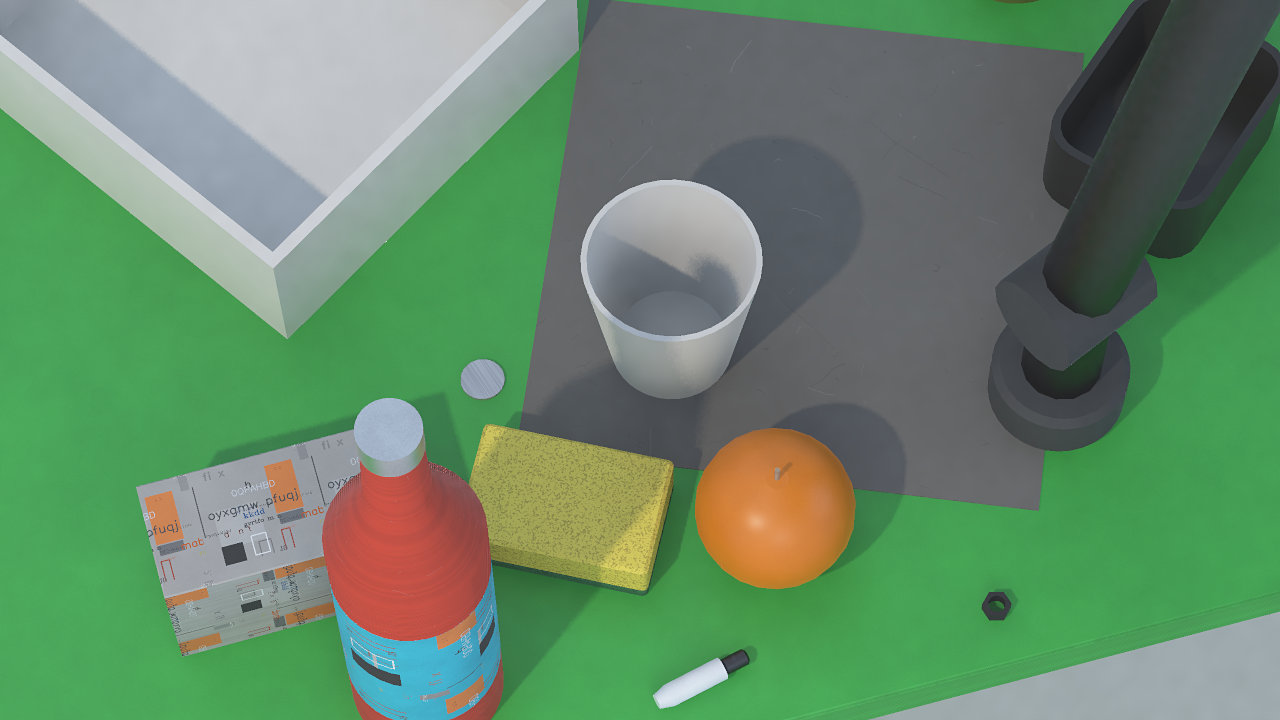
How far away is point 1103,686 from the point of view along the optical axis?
2912 mm

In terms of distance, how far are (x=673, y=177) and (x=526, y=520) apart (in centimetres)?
22.6

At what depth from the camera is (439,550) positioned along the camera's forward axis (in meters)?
1.759

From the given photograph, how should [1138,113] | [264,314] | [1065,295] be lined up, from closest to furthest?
[1138,113] < [1065,295] < [264,314]

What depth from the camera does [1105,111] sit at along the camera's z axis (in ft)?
6.869

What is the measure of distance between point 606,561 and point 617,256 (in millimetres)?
160

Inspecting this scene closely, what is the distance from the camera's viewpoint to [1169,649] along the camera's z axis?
9.596 ft

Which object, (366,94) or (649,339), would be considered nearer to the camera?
(649,339)

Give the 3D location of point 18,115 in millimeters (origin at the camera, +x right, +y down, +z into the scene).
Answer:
(-332, -130, 2090)

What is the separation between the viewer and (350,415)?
202.3cm

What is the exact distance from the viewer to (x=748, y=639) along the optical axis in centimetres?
196.8

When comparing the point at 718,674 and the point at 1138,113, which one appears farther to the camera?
the point at 718,674

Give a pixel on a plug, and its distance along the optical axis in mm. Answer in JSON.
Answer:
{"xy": [700, 679], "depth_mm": 1946}

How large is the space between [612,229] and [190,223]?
0.720 feet

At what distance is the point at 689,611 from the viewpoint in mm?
1975

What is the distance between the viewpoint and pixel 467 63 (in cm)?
202.0

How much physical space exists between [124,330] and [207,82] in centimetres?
15.1

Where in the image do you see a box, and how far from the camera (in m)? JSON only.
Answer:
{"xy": [247, 541], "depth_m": 1.908}

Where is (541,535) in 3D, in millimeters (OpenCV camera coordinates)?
(-49, 88, 1960)
